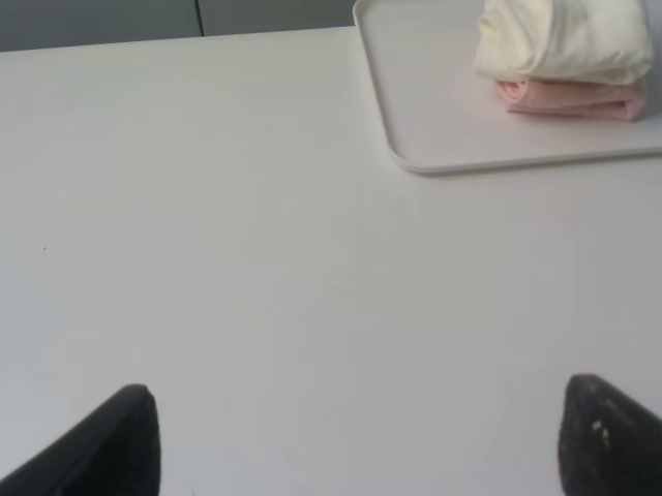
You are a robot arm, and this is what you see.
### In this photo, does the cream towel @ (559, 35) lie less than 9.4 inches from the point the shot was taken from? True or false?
False.

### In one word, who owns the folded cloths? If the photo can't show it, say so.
Unknown

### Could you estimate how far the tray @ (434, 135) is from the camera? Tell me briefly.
Estimated at 21.7 inches.

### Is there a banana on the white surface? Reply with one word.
No

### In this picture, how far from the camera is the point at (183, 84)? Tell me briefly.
The point at (183, 84) sits about 23.1 inches away.

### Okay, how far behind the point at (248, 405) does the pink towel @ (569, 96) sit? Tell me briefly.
by 6.3 inches

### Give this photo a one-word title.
Towels

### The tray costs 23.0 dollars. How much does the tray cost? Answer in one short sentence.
The tray costs 23.0 dollars.

